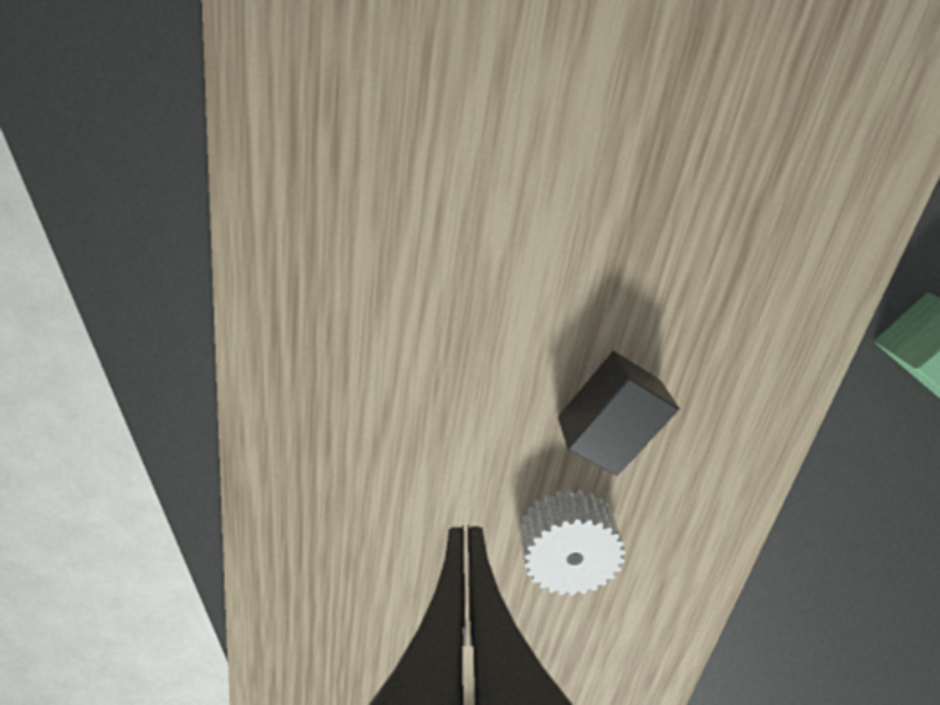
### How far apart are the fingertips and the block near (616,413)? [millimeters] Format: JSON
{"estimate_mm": 107}

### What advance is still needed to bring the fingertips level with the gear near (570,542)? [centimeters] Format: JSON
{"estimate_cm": 9.0}

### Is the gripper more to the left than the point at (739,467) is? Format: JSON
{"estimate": true}

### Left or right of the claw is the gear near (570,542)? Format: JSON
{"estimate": "right"}

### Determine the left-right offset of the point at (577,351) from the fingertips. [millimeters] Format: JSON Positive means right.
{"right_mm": 49}

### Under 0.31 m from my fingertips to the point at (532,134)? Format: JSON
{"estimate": true}

